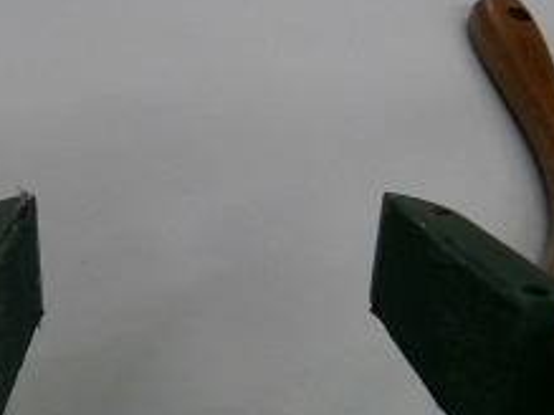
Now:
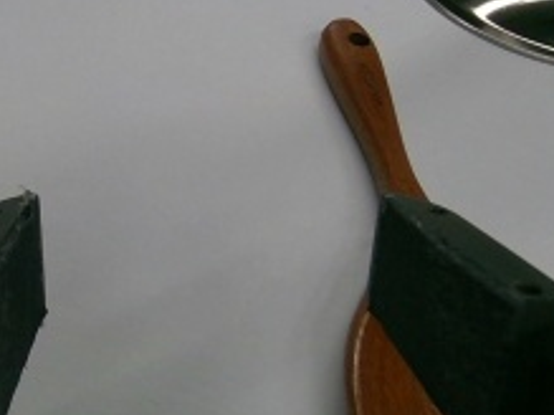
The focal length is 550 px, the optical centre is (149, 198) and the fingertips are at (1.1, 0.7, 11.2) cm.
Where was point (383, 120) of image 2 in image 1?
[552, 98]
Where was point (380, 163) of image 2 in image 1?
[551, 141]
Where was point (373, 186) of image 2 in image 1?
[536, 165]
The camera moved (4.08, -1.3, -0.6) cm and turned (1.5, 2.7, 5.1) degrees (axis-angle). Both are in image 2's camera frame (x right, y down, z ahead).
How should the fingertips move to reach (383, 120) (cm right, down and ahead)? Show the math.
In image 1: (552, 98)
Lens distortion: small
Without the rotation = (552, 98) rotated by (-1.5, -2.7, -5.1) degrees = (502, 83)
Parallax in x = 502 - 383 = 119 px
Pixels from centre = 502 - 149 = 353 px
Depth = (focal length · move right - pixels from centre · move ahead) / parallax = (550 · 4.08 - 353 · (-0.6)) / 119 = (2244 - (-211.8)) / 119 = 2455.8 / 119 = 20.6 cm
Right of the camera = (x - centre x) · depth / focal length = (383 - 149) · 20.6 / 550 = 8.8 cm
Down from the camera = (y - centre y) · depth / focal length = (120 - 198) · 20.6 / 550 = -2.9 cm
Offset = (right, down, depth) - fingertips = (8.8, -2.9, 20.6) - (1.1, 0.7, 11.2) = (7.7, -3.6, 9.4) cm
Between the fingers? no
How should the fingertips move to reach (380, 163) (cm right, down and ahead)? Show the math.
In image 1: (551, 141)
Lens distortion: small
Without the rotation = (551, 141) rotated by (-1.5, -2.7, -5.1) degrees = (506, 124)
Parallax in x = 506 - 380 = 126 px
Pixels from centre = 506 - 149 = 357 px
Depth = (focal length · move right - pixels from centre · move ahead) / parallax = (550 · 4.08 - 357 · (-0.6)) / 126 = (2244 - (-214.2)) / 126 = 2458.2 / 126 = 19.5 cm
Right of the camera = (x - centre x) · depth / focal length = (380 - 149) · 19.5 / 550 = 8.2 cm
Down from the camera = (y - centre y) · depth / focal length = (163 - 198) · 19.5 / 550 = -1.2 cm
Offset = (right, down, depth) - fingertips = (8.2, -1.2, 19.5) - (1.1, 0.7, 11.2) = (7.1, -1.9, 8.3) cm
Between the fingers? no
